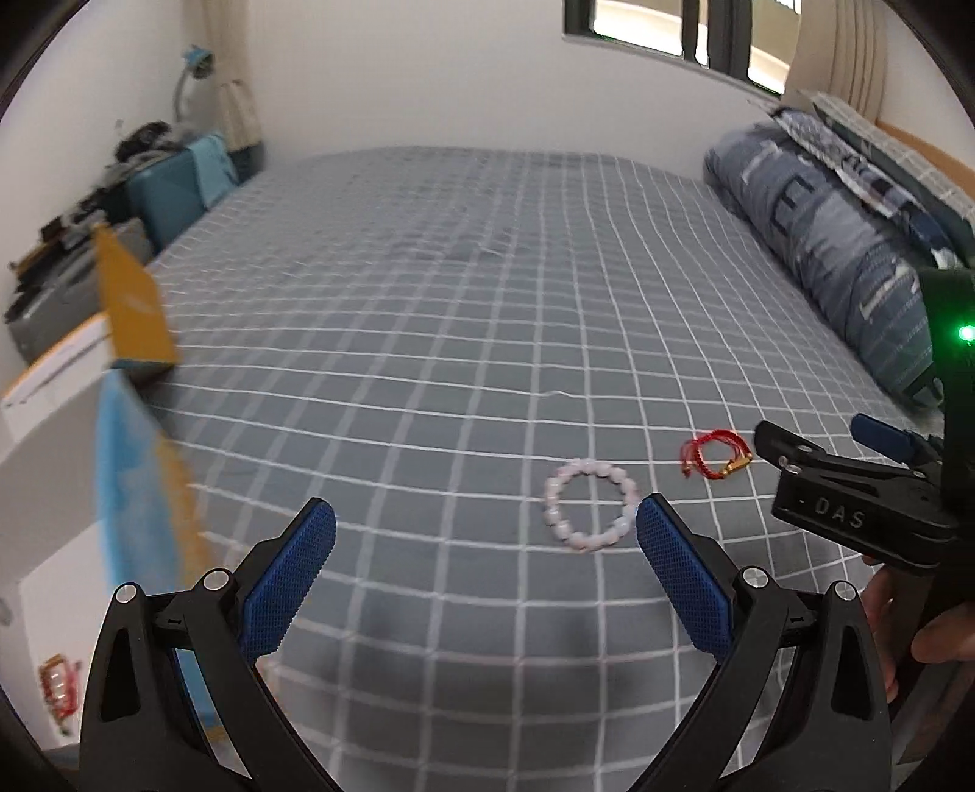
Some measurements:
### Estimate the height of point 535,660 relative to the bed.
It's 0.0 inches up.

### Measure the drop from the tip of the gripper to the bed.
I'd estimate 4.3 inches.

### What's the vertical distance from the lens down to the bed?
It's 8.9 inches up.

